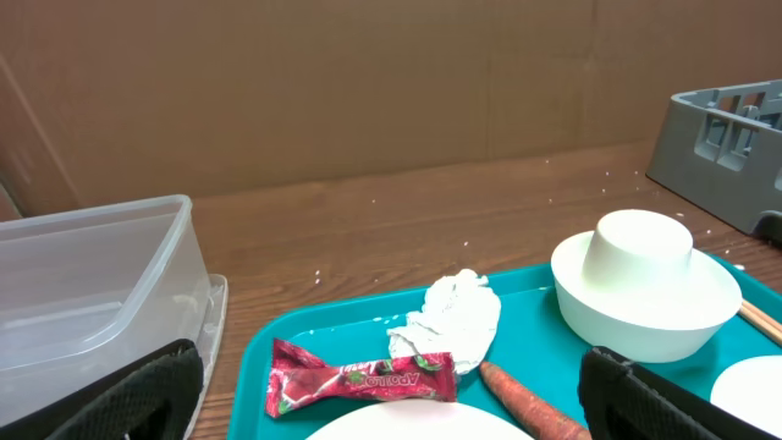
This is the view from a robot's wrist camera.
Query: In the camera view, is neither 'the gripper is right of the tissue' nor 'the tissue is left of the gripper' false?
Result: no
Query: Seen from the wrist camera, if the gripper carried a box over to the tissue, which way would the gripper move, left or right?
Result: right
